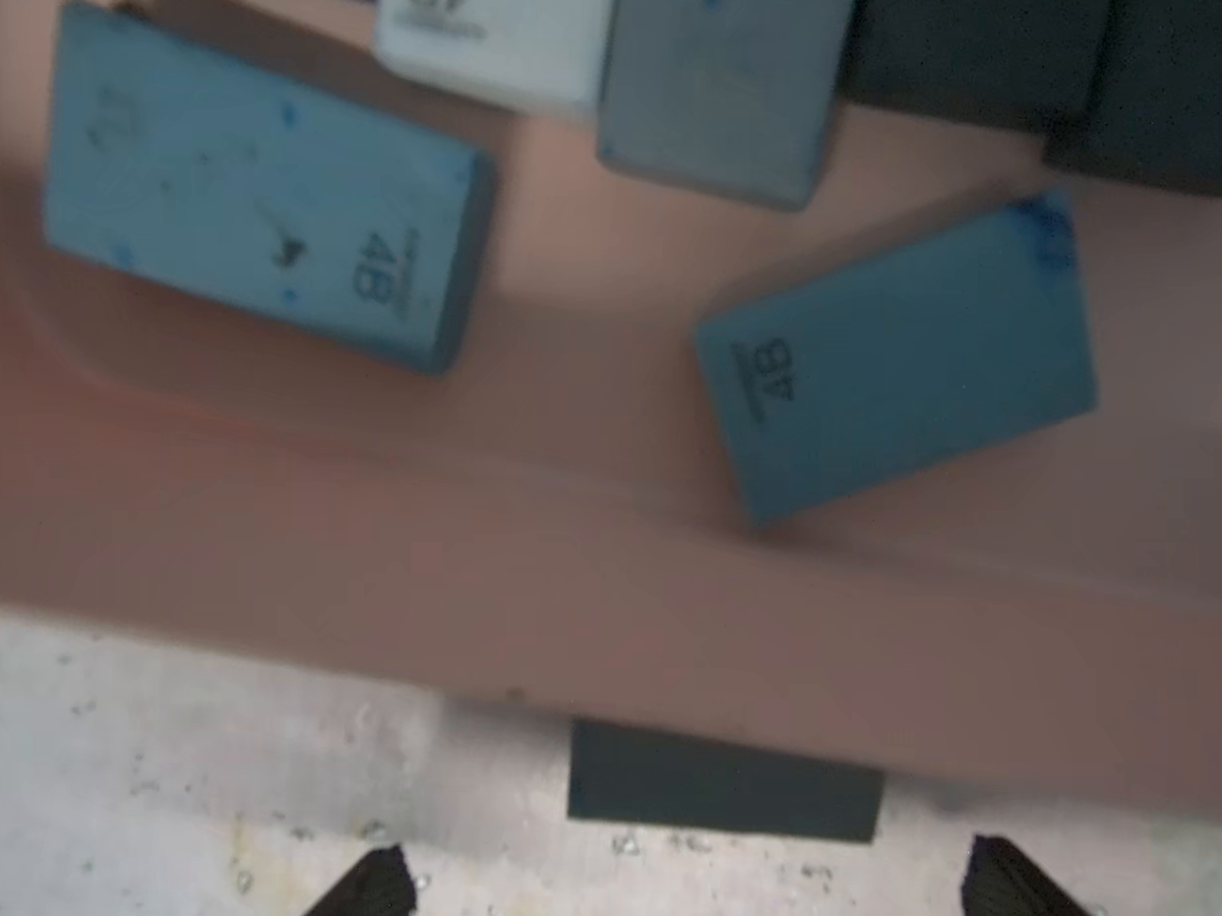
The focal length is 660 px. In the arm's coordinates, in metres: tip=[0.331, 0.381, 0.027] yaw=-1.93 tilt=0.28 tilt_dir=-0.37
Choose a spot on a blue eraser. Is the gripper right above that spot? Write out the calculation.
Blue eraser: at (262, 188)
Going straight down, the gripper lands at: (673, 847)
Gap right in the picture: about -0.047 m
Gap up in the picture: about 0.084 m
Picture right, in the arm's axes = (cos(yaw), sin(yaw)) = (cos(-1.93), sin(-1.93)) = (-0.352, -0.936)
Picture up, in the arm's axes = (-sin(yaw), cos(yaw)) = (0.936, -0.352)
Move = gap right * picture right + gap up * picture up = -0.047 * (-0.352, -0.936) + 0.084 * (0.936, -0.352) = (0.095, 0.014) m
New position = tip + move = (0.331, 0.381) + (0.095, 0.014) = (0.426, 0.395) m
Distance to move = sqrt(0.095^2 + 0.014^2) = 0.096 m
Lined up (within 0.02 m)? 0.096 >= 0.02, so no
